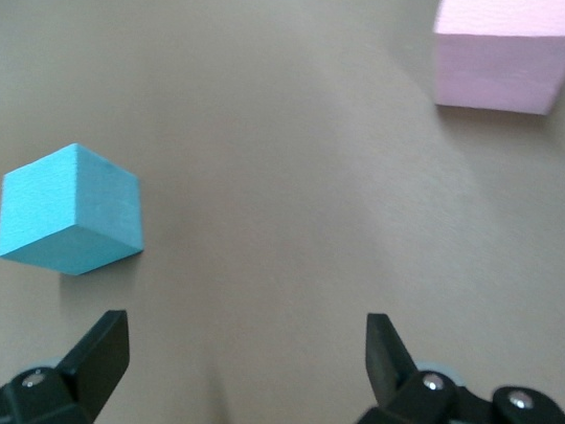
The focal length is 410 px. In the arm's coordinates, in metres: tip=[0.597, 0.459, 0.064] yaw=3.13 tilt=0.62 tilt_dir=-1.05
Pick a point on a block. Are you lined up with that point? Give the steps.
Block: at (511, 26)
Going straight down, the gripper lands at: (302, 328)
Gap right in the image ≈ 0.125 m
Gap up in the image ≈ 0.123 m
Image right, in the arm's axes = (cos(yaw), sin(yaw)) = (cos(3.13), sin(3.13)) = (-1.000, 0.012)
Image up, in the arm's axes = (-sin(yaw), cos(yaw)) = (-0.012, -1.000)
Move = gap right · image right + gap up · image up = 0.125 · (-1.000, 0.012) + 0.123 · (-0.012, -1.000) = (-0.126, -0.121) m
New position = tip + move = (0.597, 0.459) + (-0.126, -0.121) = (0.471, 0.338) m
Distance to move = √((-0.126)² + (-0.121)²) = 0.175 m
Lined up (within 0.02 m)? 0.175 ≥ 0.02, so no
